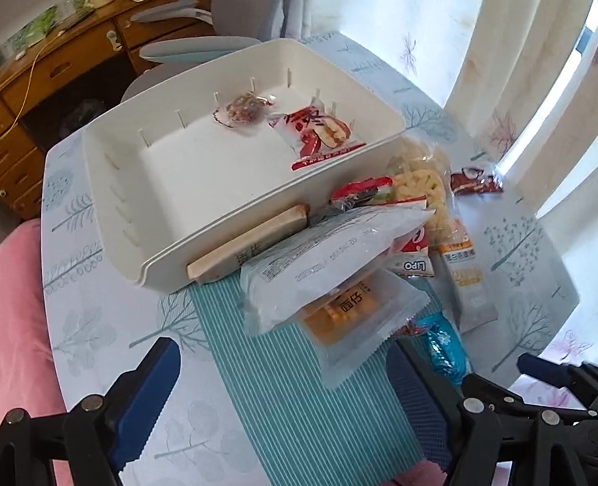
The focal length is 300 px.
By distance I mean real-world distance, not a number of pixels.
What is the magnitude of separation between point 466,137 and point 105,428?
1.702 feet

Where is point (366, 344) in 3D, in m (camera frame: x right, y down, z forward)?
(0.053, 0.077, 0.221)

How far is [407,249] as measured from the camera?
274 millimetres

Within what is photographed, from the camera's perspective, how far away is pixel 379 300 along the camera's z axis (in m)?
0.235

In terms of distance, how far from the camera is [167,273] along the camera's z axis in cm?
24.4

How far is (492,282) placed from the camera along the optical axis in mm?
305

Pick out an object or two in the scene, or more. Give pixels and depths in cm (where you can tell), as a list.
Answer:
- table (86, 332): 27.5 cm
- large clear pack (326, 259)
- white bin (164, 205): 34.1 cm
- wooden desk (37, 78)
- small clear packet (245, 108)
- orange biscuit pack (355, 318): 23.0 cm

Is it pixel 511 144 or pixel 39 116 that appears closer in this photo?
pixel 511 144

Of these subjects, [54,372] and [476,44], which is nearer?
[476,44]

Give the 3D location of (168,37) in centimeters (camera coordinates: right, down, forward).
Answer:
(-46.7, -77.6, 85.9)

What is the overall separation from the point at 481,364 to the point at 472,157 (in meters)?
0.292

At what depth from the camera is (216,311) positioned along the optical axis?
0.951 feet

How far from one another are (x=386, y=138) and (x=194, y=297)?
252 millimetres

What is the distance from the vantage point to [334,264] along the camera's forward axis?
0.207 meters

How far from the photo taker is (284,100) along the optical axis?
424 mm

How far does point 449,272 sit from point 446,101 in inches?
12.23

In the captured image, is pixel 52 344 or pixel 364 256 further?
pixel 52 344

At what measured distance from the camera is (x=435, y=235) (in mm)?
295
